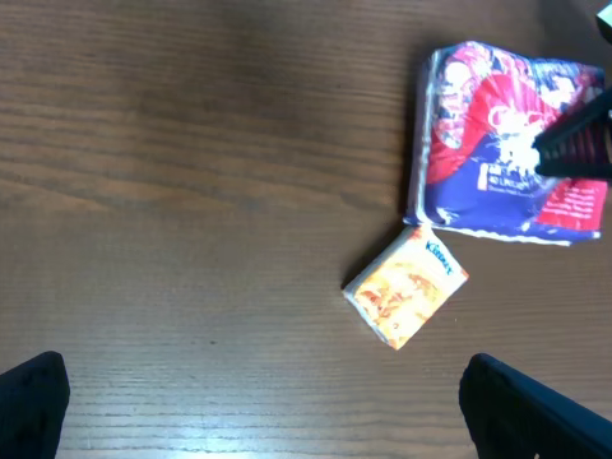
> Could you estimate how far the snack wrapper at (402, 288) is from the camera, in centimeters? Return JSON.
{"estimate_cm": 28.4}
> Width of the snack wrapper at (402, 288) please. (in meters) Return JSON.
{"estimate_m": 0.076}
